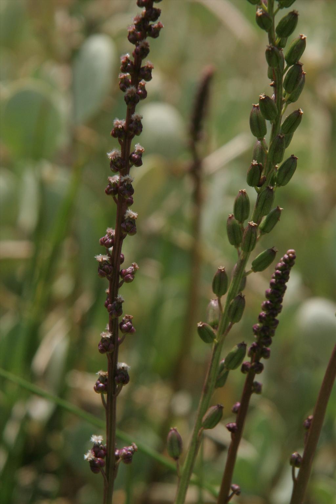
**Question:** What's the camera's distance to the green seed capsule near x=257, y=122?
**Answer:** Roughly 0.130 m.

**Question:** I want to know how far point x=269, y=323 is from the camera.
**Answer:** Depth: 0.138 m.

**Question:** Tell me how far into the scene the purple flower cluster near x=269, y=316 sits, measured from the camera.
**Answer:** Its depth is about 0.137 m.

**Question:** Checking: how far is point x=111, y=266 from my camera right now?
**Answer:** The depth is 0.129 m.

